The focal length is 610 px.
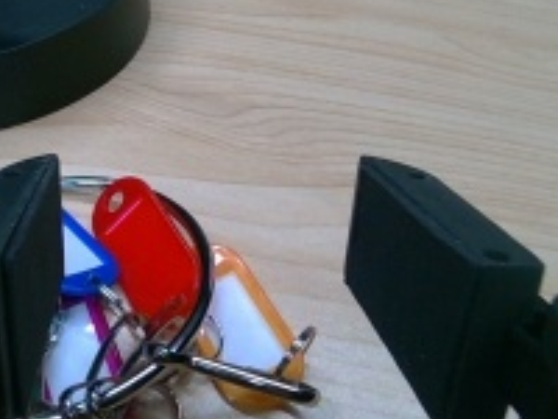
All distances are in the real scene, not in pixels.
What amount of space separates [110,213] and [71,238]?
13mm

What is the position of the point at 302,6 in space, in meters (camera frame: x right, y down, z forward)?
(0.010, -0.088, 0.267)

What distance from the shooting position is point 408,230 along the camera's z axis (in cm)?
8.9

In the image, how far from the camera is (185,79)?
224 millimetres

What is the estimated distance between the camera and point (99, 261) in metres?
0.15

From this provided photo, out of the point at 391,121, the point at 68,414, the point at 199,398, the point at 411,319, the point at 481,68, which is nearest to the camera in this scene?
the point at 411,319

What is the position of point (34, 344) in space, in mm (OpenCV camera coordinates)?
(-32, 18, 77)

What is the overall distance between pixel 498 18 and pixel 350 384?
0.613 feet

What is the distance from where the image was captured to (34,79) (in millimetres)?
189

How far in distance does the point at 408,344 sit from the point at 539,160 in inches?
5.62

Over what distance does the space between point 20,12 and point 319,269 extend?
0.17 m

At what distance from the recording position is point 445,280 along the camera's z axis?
0.08 metres

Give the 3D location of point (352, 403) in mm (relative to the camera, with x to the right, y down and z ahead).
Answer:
(16, 45, 148)

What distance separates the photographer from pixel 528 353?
7.7 cm

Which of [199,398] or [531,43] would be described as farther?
[531,43]

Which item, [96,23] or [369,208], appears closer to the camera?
[369,208]

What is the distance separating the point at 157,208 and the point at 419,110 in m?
0.11

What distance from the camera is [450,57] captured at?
9.81 inches

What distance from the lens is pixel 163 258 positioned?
0.15 meters

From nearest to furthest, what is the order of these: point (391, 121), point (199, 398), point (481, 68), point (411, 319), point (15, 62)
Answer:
point (411, 319)
point (199, 398)
point (15, 62)
point (391, 121)
point (481, 68)

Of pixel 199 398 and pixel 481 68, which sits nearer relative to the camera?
pixel 199 398

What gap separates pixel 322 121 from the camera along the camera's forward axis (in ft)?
0.71
